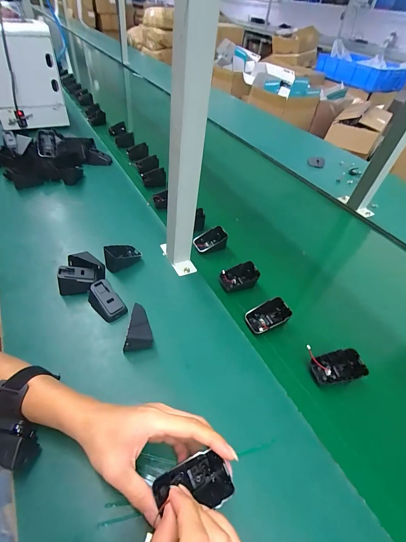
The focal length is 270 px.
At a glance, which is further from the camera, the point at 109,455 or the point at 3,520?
the point at 3,520

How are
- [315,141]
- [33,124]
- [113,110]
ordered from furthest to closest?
[113,110], [315,141], [33,124]

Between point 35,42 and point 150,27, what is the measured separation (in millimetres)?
1857

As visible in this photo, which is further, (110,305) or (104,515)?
(110,305)

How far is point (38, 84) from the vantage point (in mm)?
784

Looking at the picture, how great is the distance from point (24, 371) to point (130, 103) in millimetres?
1880

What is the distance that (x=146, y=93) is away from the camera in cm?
158.3

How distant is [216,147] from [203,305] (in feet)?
2.657

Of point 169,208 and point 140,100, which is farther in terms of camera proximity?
point 140,100

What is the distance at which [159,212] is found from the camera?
71.1cm

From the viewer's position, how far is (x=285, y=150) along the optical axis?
1.131 meters

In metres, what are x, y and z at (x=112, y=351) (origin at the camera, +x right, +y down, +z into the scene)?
(-0.140, 0.126, 0.404)

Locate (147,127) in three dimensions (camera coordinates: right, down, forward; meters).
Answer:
(-0.375, -0.936, 1.832)

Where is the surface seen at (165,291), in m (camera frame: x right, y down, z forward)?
(-0.077, 0.042, 0.530)

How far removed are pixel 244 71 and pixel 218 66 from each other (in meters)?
0.230

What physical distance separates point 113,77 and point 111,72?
0.94 inches

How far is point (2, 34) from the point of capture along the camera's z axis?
0.666m

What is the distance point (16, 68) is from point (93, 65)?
132.1cm

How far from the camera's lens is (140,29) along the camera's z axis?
6.959 feet

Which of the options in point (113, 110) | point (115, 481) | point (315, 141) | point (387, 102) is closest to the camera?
point (115, 481)

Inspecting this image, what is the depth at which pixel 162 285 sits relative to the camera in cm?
53.8

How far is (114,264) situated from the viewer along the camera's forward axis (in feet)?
1.693

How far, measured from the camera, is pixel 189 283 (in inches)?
21.57
